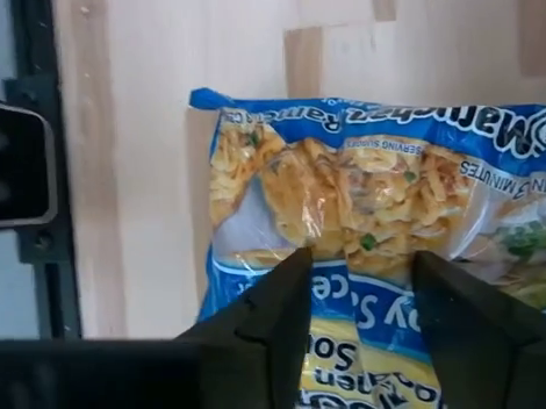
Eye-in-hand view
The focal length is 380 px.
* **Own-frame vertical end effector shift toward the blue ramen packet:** up
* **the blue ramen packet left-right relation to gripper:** right
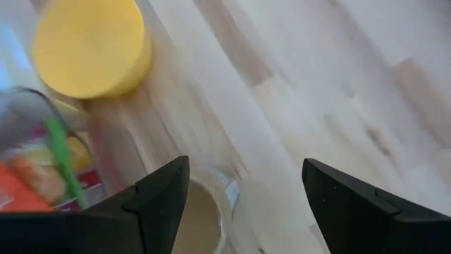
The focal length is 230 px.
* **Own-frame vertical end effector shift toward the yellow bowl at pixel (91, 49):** up
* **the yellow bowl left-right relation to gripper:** left
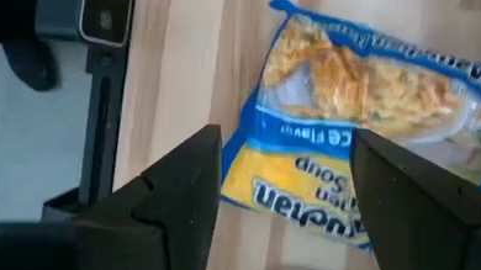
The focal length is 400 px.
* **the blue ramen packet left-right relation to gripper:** right
